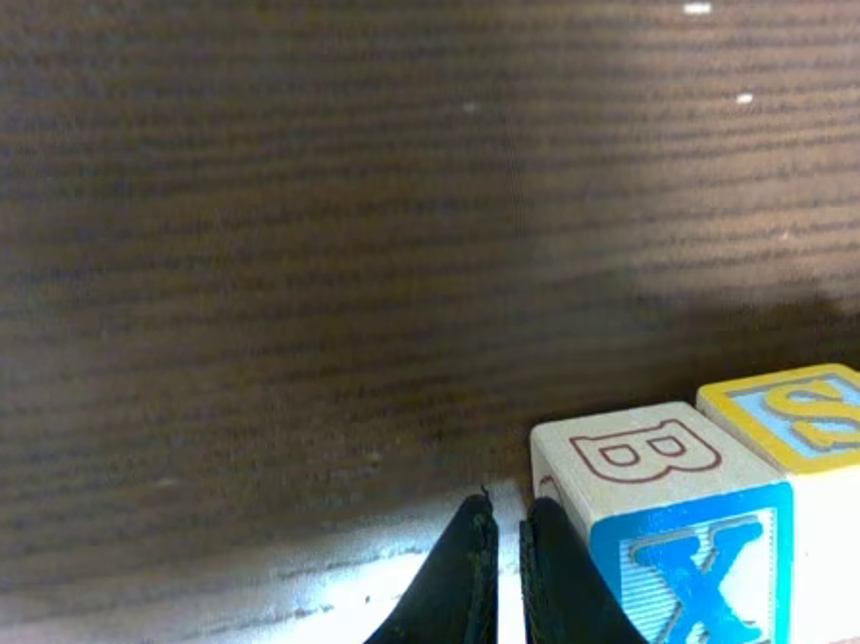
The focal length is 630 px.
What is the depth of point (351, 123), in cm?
9.5
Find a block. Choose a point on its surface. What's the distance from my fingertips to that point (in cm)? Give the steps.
Where the fingertips would meet: at (504, 529), depth ≈ 9.5 cm
Block: at (674, 500), depth ≈ 8.3 cm
Ahead = object depth - fingertip depth = 8.3 - 9.5 = -1.2 cm
Right of the fingertips ≈ 2.3 cm
Down from the fingertips ≈ -0.8 cm
Straight-line distance = sqrt(ahead^2 + right^2 + down^2) = sqrt((-1.2)^2 + 2.3^2 + (-0.8)^2) = 2.7 cm
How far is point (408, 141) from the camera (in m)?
0.098
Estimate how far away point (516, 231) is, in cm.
10.4
